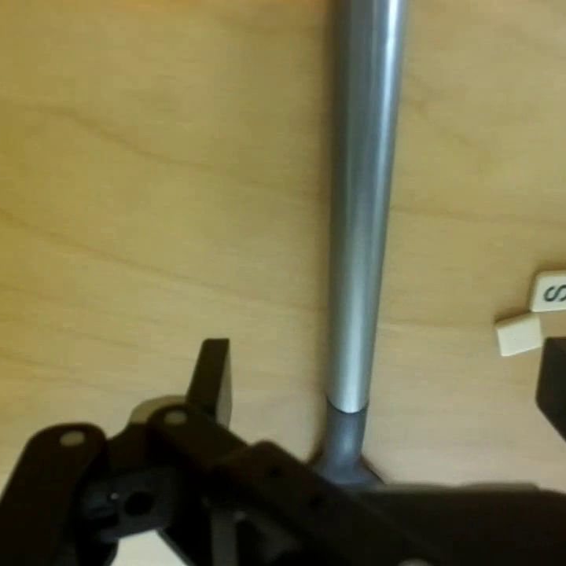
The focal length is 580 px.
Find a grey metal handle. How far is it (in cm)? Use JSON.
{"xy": [362, 101], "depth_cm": 19.5}
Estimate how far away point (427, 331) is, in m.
0.27
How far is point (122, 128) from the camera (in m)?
0.20
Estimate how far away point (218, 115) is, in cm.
20.3
